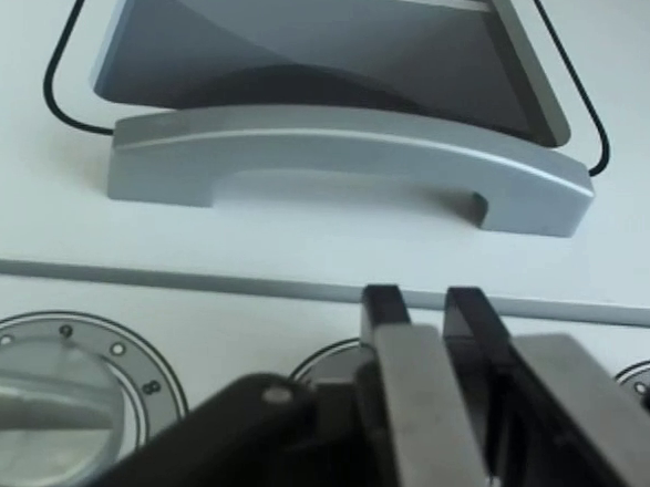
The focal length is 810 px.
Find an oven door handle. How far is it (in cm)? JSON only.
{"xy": [177, 147], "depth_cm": 19.1}
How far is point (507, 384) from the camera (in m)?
0.14
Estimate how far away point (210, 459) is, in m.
0.10
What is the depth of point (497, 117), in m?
0.28
